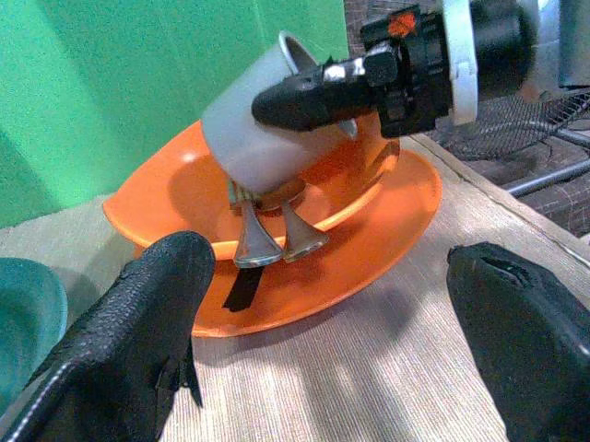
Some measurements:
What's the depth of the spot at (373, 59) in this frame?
Measured from the camera, the spot at (373, 59) is 6.3 inches away.
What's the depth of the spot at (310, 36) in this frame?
Measured from the camera, the spot at (310, 36) is 14.5 inches away.
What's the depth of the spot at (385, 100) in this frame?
Measured from the camera, the spot at (385, 100) is 6.8 inches away.
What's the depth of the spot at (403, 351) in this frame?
Measured from the camera, the spot at (403, 351) is 7.4 inches away.
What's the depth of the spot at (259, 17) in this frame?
Measured from the camera, the spot at (259, 17) is 13.6 inches away.
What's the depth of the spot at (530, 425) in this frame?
Measured from the camera, the spot at (530, 425) is 2.7 inches away.
